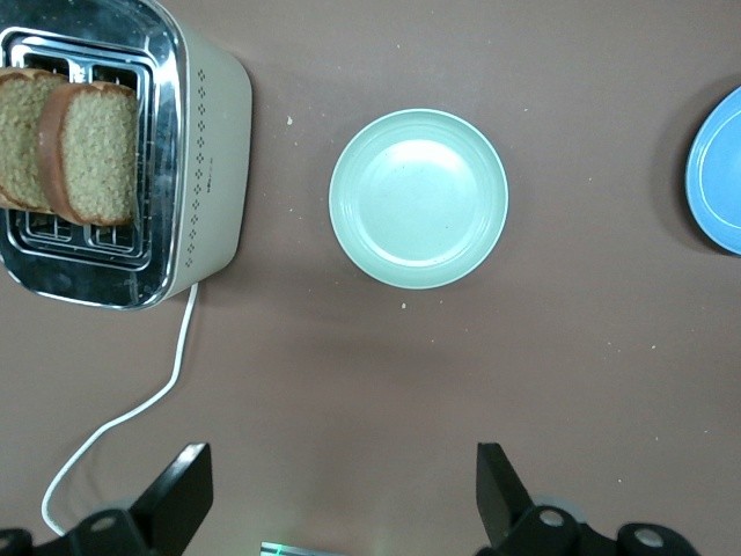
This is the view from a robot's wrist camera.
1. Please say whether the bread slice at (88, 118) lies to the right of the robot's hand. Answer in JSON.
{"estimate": false}
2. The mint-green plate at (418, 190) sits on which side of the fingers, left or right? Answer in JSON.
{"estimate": "right"}
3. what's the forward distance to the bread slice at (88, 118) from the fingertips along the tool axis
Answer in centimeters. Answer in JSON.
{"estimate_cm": 16.8}
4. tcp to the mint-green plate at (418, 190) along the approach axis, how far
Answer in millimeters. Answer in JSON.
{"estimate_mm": 363}
